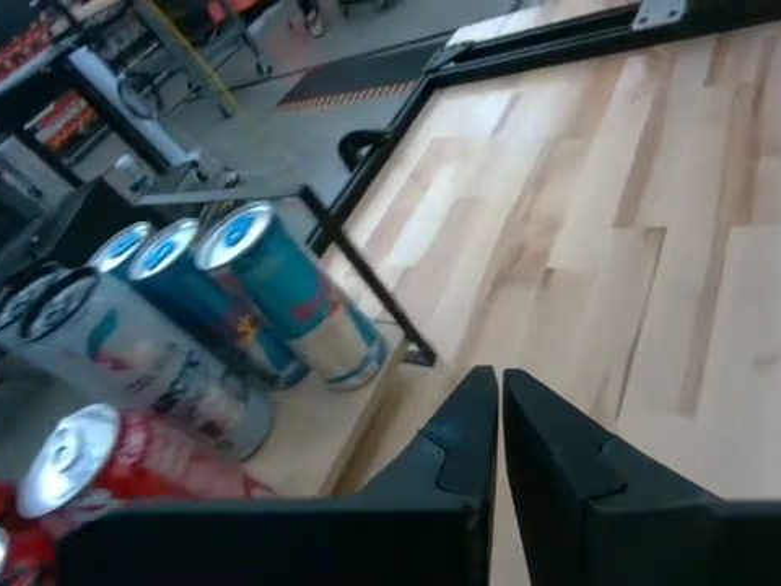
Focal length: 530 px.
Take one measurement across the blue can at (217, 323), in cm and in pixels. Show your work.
Real span: about 11.6 cm
Endpoints: (153, 238), (256, 374)
Span in pixels = sqrt((256 - 153)^2 + (374 - 238)^2) = 171 px
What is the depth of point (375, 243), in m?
0.563
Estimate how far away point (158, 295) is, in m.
0.325
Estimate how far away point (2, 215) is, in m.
2.443
